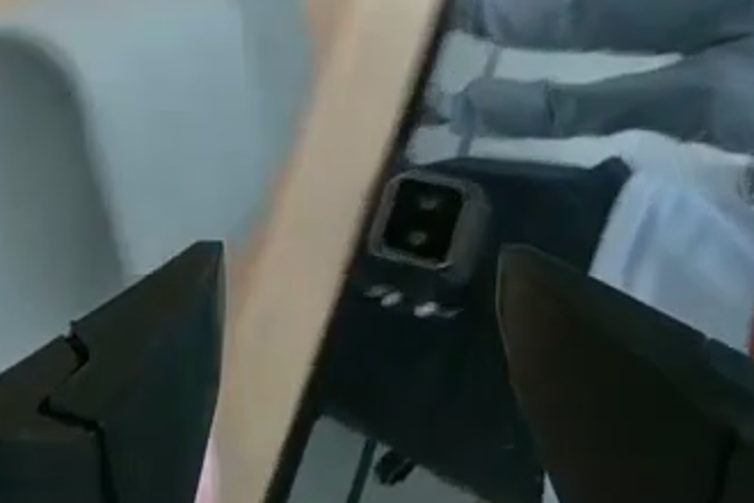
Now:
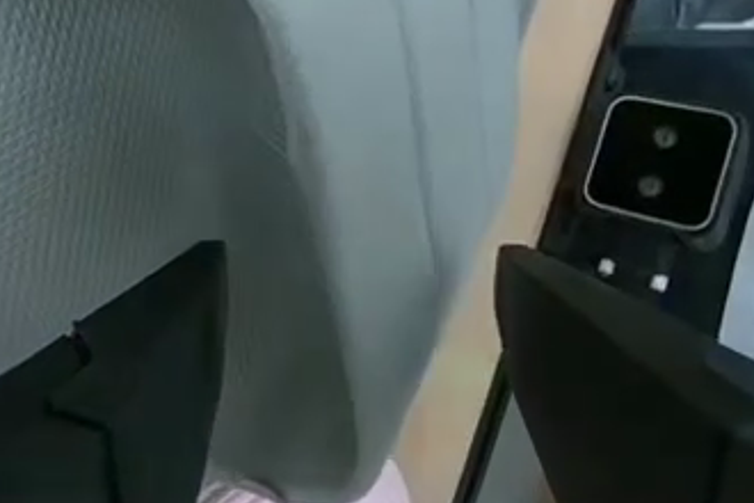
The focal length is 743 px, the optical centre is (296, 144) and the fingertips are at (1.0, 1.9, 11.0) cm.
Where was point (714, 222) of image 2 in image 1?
[455, 263]
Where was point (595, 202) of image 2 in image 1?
[386, 248]
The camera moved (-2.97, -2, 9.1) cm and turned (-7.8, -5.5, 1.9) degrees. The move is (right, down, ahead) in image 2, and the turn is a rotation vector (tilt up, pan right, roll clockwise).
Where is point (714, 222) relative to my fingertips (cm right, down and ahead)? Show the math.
Match in image 1: (455, 263)
Lens distortion: small
Corrected for the turn = (455, 263) rotated by (7.8, 5.5, -1.9) degrees = (531, 156)
Disparity in x = 531 - 714 = -183 px
Pixels from centre = 531 - 296 = 235 px
Depth = (focal length * move right - pixels from centre * move ahead) / disparity = (743 * (-2.97) - 235 * 9.1) / (-183) = (-2206.71 - 2138.5) / (-183) = -4345.21 / (-183) = 23.7 cm
Right of the camera = (x - centre x) * depth / focal length = (714 - 296) * 23.7 / 743 = 13.3 cm
Down from the camera = (y - centre y) * depth / focal length = (222 - 144) * 23.7 / 743 = 2.5 cm
Offset = (right, down, depth) - fingertips = (13.3, 2.5, 23.7) - (1.0, 1.9, 11.0) = (12.3, 0.6, 12.7) cm
Between the fingers? no
